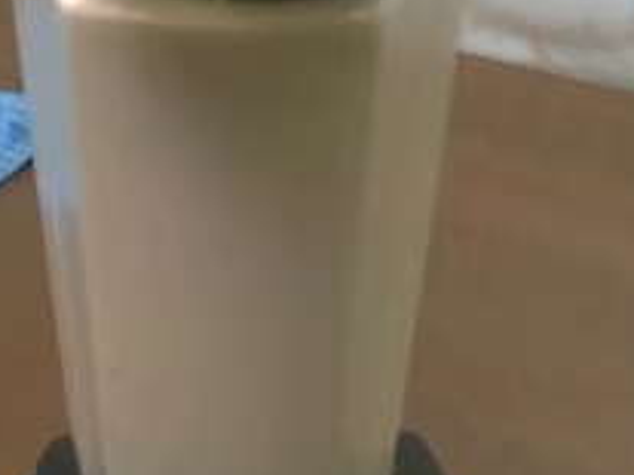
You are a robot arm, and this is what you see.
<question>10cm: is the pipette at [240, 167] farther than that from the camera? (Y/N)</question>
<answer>N.</answer>
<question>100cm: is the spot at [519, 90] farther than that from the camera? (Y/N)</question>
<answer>N.</answer>
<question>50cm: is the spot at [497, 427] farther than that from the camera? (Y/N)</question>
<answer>N.</answer>
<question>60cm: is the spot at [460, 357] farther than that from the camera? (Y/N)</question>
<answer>N.</answer>
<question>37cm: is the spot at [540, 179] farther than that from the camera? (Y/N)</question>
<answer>Y.</answer>
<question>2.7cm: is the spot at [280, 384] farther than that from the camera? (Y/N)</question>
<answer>Y.</answer>
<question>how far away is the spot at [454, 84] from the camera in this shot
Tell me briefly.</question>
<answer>The z-distance from the camera to the spot at [454, 84] is 53cm.</answer>
